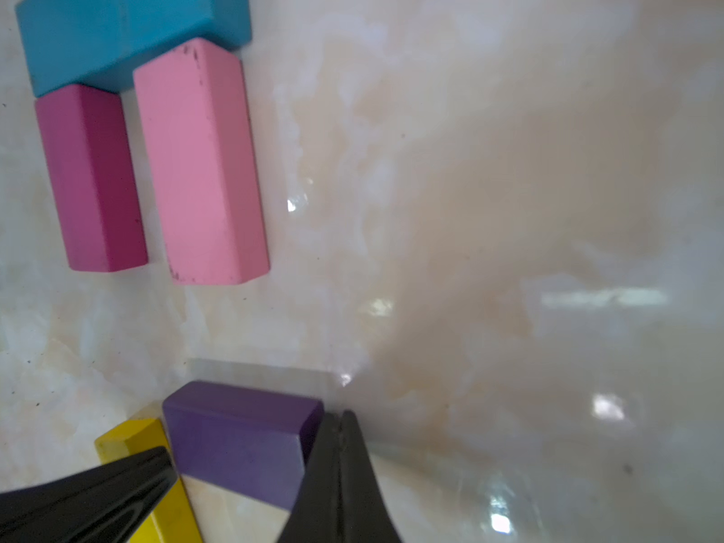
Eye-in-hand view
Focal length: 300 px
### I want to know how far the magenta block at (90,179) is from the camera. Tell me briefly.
0.099 meters or so.

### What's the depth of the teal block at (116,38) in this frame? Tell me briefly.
It's roughly 0.083 meters from the lens.

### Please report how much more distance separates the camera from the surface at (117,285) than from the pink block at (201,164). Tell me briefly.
My estimate is 0.050 meters.

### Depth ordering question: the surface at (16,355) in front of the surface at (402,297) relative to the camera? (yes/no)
No.

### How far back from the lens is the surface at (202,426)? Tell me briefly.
Estimated at 0.098 meters.

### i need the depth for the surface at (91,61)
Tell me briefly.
It's about 0.089 meters away.

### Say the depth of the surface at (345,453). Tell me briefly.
0.077 meters or so.

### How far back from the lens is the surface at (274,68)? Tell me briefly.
Roughly 0.082 meters.

